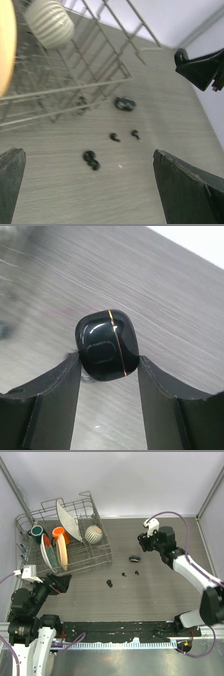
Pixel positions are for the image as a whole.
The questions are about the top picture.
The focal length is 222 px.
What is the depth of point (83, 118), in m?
0.518
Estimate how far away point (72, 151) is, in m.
0.459
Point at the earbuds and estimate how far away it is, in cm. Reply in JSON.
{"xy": [91, 159], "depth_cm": 47.0}
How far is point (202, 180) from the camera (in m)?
0.085
